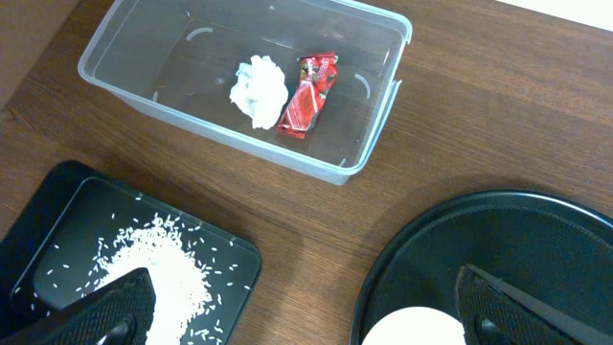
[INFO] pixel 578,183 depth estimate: 37.1 cm
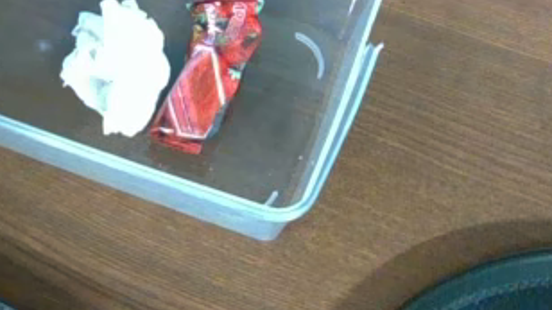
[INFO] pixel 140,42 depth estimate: 37.5 cm
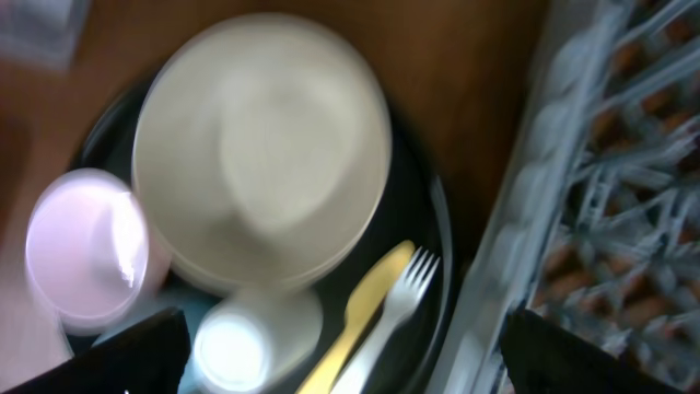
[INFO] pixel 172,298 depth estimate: 32.4 cm
